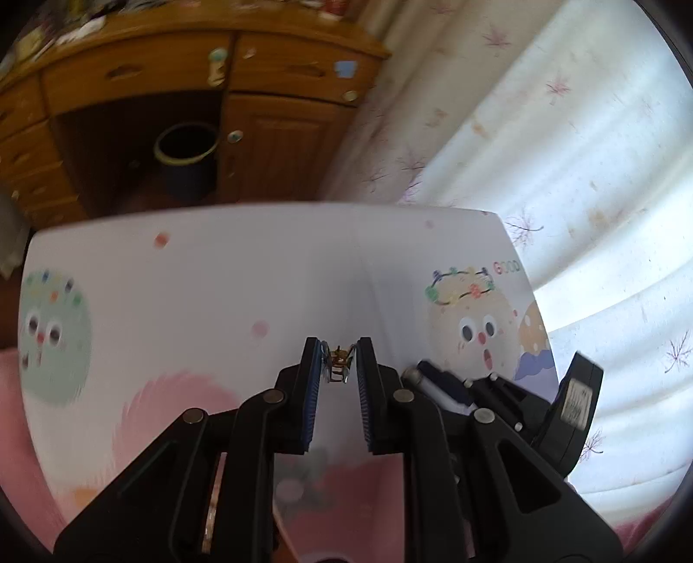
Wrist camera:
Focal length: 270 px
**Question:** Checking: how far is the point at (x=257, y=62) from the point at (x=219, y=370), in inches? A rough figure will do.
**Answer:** 24 in

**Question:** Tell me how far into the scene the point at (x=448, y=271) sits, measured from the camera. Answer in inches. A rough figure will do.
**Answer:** 12 in

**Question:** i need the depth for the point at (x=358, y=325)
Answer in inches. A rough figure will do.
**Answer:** 9 in

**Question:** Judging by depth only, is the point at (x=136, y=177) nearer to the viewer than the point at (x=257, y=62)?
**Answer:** No

